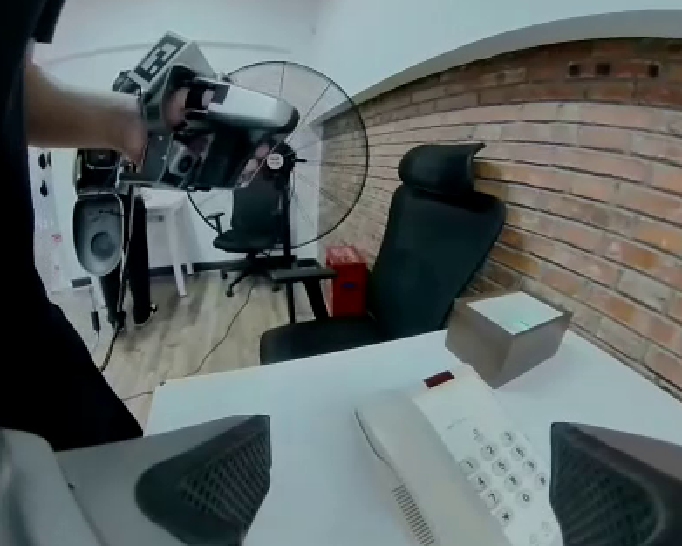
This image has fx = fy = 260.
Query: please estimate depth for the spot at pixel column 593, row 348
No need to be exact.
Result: Approximately 40 centimeters
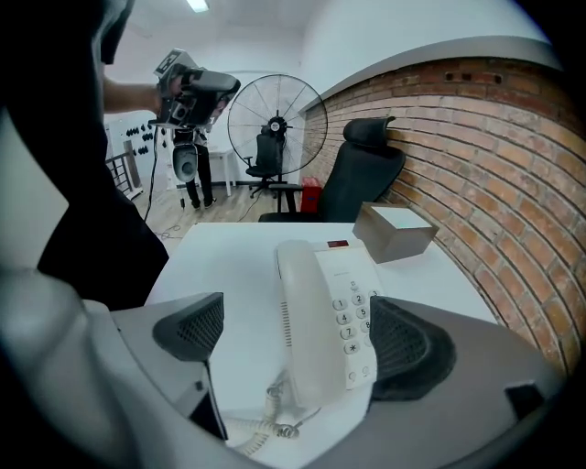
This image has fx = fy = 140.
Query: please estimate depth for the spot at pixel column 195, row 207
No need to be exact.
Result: Approximately 186 centimeters
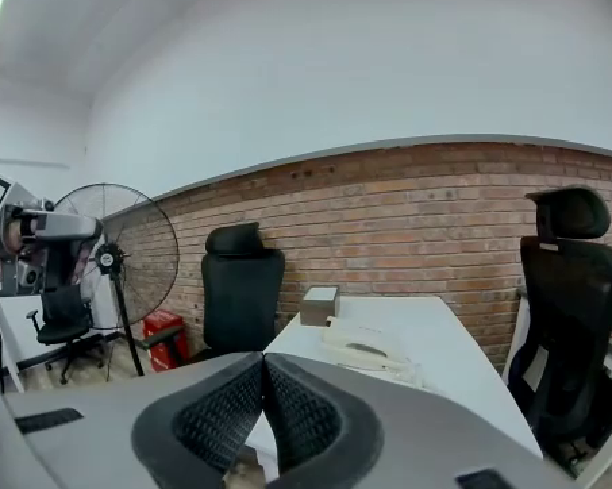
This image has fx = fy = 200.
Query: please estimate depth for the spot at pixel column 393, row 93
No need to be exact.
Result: Approximately 79 centimeters
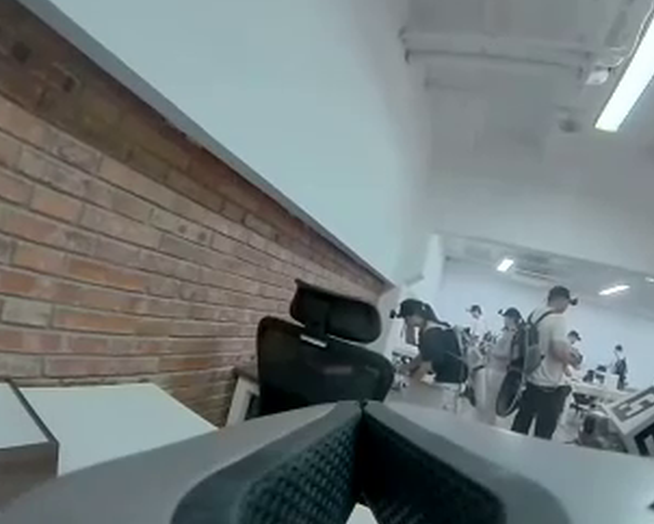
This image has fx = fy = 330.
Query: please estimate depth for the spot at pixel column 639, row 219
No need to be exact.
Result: Approximately 251 centimeters
